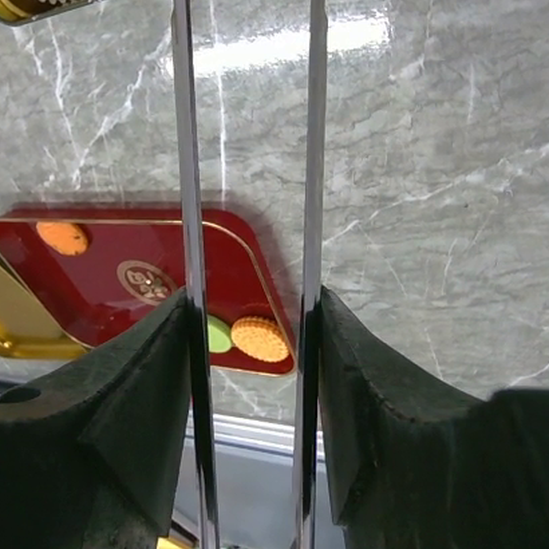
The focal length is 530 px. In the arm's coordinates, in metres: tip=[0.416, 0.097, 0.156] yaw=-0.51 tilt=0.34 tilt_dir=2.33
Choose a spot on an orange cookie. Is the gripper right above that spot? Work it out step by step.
Orange cookie: pixel (256, 336)
Going straight down, the gripper lands at: (363, 72)
Error right in the image ≈ -0.055 m
Error up in the image ≈ -0.222 m
Image right, in the arm's axes = (cos(yaw), sin(yaw)) = (cos(-0.51), sin(-0.51)) = (0.873, -0.488)
Image up, in the arm's axes = (-sin(yaw), cos(yaw)) = (0.488, 0.873)
Move = error right × image right + error up × image up = -0.055 × (0.873, -0.488) + (-0.222) × (0.488, 0.873) = (-0.156, -0.167) m
Goal = tip + move = (0.416, 0.097) + (-0.156, -0.167) = (0.260, -0.070) m
Distance to move = √((-0.156)² + (-0.167)²) = 0.229 m
Lined up (within 0.02 m)? 0.229 ≥ 0.02, so no
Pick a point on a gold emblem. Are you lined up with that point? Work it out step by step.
Gold emblem: pixel (149, 283)
Going straight down, the gripper lands at: (363, 72)
Error right in the image ≈ -0.150 m
Error up in the image ≈ -0.205 m
Image right, in the arm's axes = (cos(yaw), sin(yaw)) = (cos(-0.51), sin(-0.51)) = (0.873, -0.488)
Image up, in the arm's axes = (-sin(yaw), cos(yaw)) = (0.488, 0.873)
Move = error right × image right + error up × image up = -0.150 × (0.873, -0.488) + (-0.205) × (0.488, 0.873) = (-0.231, -0.106) m
Goal = tip + move = (0.416, 0.097) + (-0.231, -0.106) = (0.185, -0.009) m
Distance to move = √((-0.231)² + (-0.106)²) = 0.254 m
Lined up (within 0.02 m)? 0.254 ≥ 0.02, so no
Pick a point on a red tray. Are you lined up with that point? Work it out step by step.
Red tray: pixel (86, 289)
Going straight down, the gripper lands at: (363, 72)
Error right in the image ≈ -0.221 m
Error up in the image ≈ -0.243 m
Image right, in the arm's axes = (cos(yaw), sin(yaw)) = (cos(-0.51), sin(-0.51)) = (0.873, -0.488)
Image up, in the arm's axes = (-sin(yaw), cos(yaw)) = (0.488, 0.873)
Move = error right × image right + error up × image up = -0.221 × (0.873, -0.488) + (-0.243) × (0.488, 0.873) = (-0.312, -0.104) m
Goal = tip + move = (0.416, 0.097) + (-0.312, -0.104) = (0.104, -0.007) m
Distance to move = √((-0.312)² + (-0.104)²) = 0.329 m
Lined up (within 0.02 m)? 0.329 ≥ 0.02, so no
